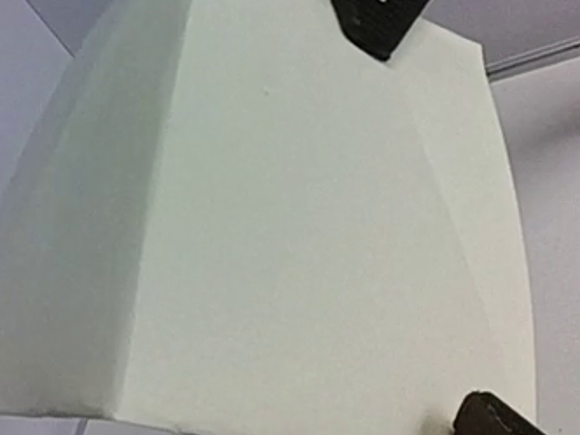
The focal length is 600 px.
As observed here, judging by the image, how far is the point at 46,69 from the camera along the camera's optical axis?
743mm

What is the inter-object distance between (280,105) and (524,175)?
535 millimetres

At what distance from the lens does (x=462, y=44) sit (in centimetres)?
17.9

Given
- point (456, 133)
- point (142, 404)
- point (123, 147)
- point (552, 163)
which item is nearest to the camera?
point (142, 404)

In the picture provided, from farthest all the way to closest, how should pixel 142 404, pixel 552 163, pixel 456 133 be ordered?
pixel 552 163, pixel 456 133, pixel 142 404

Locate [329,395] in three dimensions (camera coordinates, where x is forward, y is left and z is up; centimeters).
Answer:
(10.0, -0.7, -3.1)

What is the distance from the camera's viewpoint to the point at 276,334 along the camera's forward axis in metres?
0.099

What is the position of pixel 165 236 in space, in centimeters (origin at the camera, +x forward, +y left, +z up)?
(9.5, 2.0, -0.3)

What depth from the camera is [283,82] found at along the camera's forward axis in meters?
0.125

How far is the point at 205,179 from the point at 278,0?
0.186 ft

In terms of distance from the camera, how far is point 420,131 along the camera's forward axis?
0.469 ft

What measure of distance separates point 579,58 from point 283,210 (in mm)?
668

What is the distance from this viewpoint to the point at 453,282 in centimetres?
12.6

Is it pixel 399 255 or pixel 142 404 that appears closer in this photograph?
pixel 142 404

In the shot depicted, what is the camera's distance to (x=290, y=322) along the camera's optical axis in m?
0.101

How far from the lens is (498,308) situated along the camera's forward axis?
0.429 ft

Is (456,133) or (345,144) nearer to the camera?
(345,144)

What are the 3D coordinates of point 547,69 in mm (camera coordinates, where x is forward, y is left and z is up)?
(664, -317, 168)

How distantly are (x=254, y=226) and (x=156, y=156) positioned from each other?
21 mm

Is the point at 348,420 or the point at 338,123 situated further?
the point at 338,123

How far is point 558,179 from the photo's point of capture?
0.569m

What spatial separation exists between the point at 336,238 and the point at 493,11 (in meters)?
0.672

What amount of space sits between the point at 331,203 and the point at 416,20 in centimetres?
8.2
